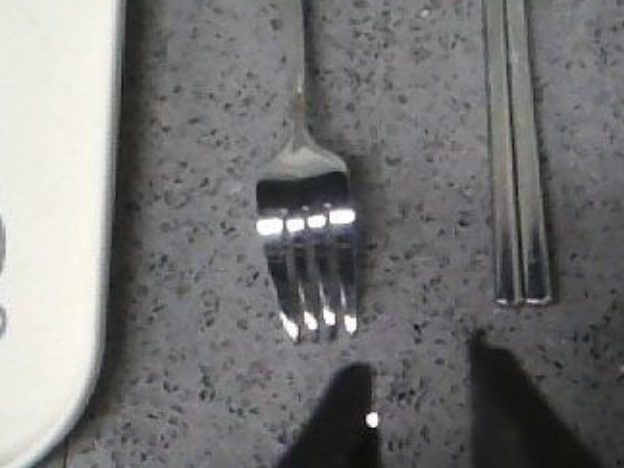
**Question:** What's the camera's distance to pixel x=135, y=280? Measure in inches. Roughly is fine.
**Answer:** 10 inches.

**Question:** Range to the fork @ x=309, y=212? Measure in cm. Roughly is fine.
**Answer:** 24 centimetres.

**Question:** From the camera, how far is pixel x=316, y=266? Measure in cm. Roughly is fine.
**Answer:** 24 centimetres.

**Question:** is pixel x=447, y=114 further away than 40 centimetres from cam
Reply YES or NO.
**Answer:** NO.

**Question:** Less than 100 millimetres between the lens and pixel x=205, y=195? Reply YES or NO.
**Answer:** NO.

